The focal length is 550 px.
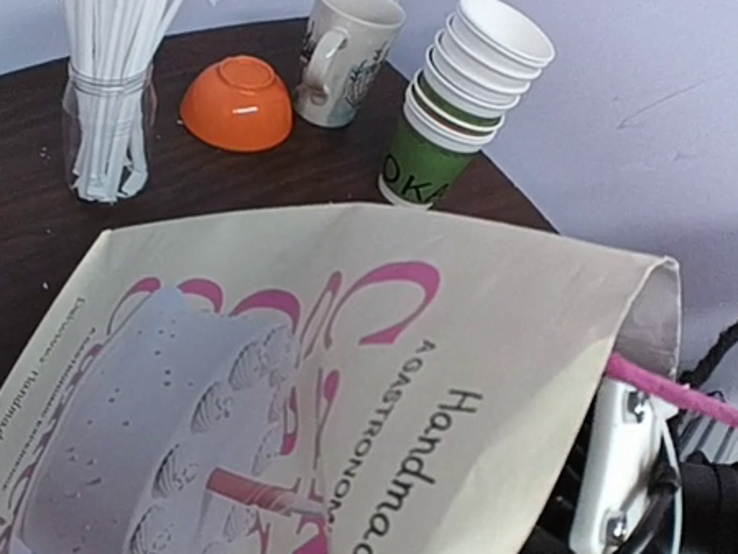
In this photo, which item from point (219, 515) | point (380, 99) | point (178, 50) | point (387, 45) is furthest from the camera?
point (380, 99)

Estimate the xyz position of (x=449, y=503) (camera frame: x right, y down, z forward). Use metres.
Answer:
(0.012, 0.034, 0.078)

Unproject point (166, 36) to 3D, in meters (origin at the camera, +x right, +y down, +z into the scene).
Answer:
(-0.239, -0.296, 0.599)

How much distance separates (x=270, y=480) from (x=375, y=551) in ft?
0.160

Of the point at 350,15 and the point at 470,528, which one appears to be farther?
the point at 350,15

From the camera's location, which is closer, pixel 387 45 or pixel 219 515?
pixel 219 515

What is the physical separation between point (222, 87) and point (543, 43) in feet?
0.956

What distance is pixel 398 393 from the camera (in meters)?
0.096

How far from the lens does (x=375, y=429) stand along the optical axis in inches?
3.68

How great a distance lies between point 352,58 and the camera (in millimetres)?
509

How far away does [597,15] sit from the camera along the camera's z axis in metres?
0.554

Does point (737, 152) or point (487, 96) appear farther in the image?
point (737, 152)

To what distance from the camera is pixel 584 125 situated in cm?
62.0

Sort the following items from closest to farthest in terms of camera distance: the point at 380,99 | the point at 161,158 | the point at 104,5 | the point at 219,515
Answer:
the point at 219,515, the point at 104,5, the point at 161,158, the point at 380,99

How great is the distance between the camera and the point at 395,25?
498mm

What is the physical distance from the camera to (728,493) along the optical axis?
141 millimetres

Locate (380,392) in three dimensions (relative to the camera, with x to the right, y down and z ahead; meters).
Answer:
(0.002, 0.021, 0.099)

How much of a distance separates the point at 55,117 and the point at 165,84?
126mm

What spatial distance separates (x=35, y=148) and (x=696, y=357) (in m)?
0.755

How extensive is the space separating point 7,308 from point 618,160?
0.635m

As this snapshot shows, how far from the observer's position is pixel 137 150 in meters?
0.407

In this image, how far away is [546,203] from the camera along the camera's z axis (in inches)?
27.49
